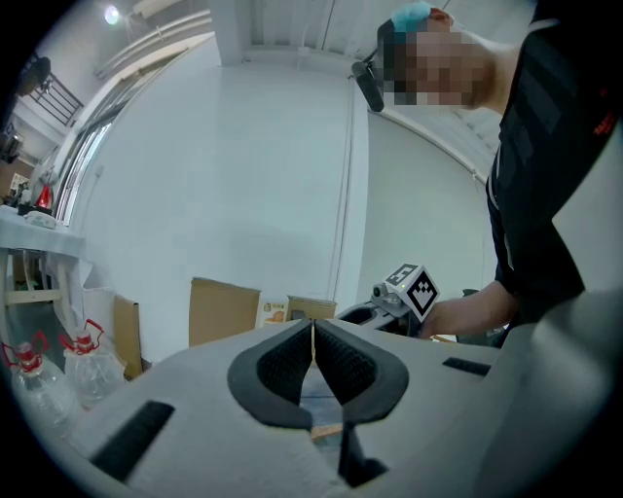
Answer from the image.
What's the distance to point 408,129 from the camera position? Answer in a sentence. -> Point 408,129 sits 111.8 cm from the camera.
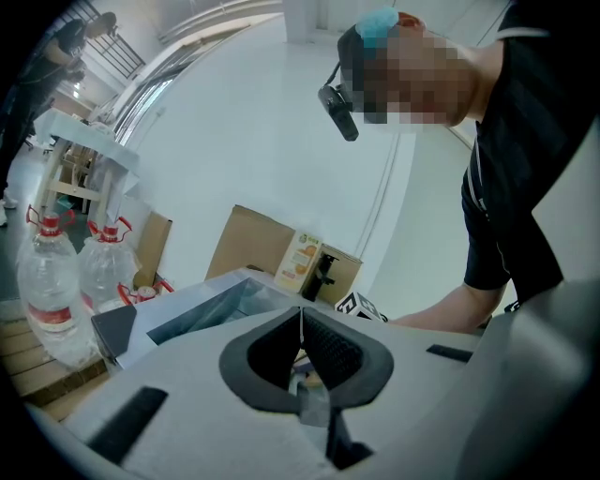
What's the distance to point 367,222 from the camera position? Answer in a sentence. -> Point 367,222 sits 58.5 cm from the camera.
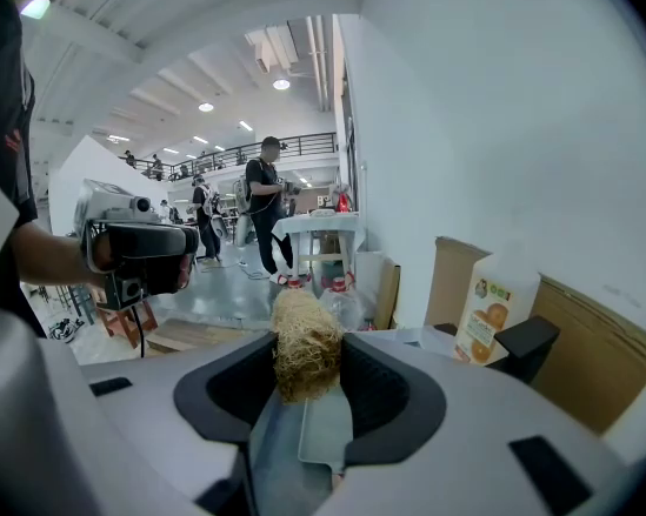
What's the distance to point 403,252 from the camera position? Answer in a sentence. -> Point 403,252 sits 89.5 cm from the camera.
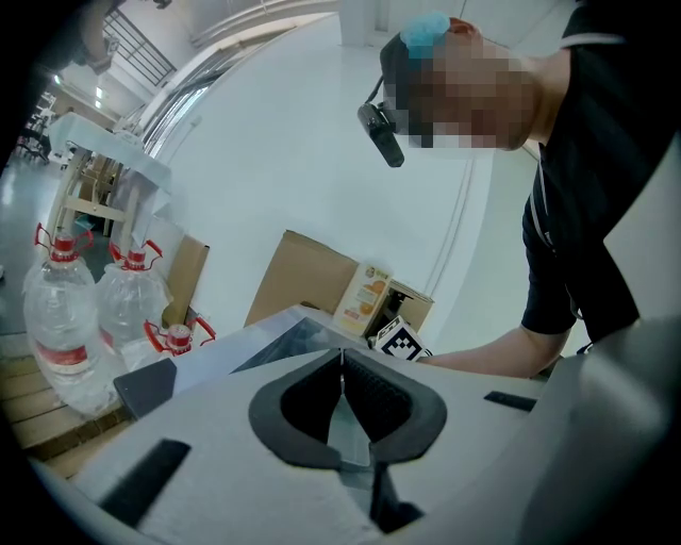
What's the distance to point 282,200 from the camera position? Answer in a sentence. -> Point 282,200 sits 61.3 cm from the camera.
